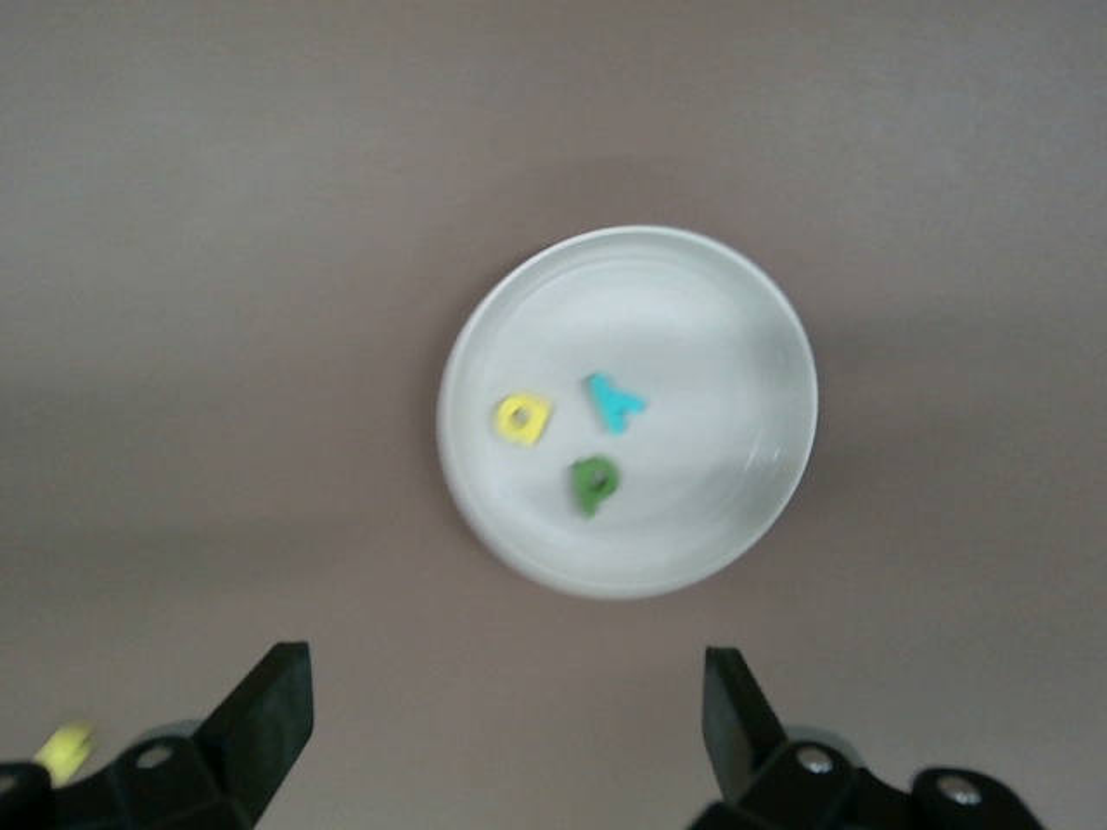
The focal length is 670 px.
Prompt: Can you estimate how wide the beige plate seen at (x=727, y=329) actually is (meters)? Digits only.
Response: 0.200

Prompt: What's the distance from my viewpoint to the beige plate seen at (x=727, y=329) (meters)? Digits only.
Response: 0.356

